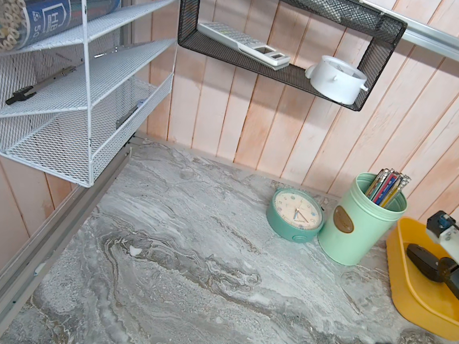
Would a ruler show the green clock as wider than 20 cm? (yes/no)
no
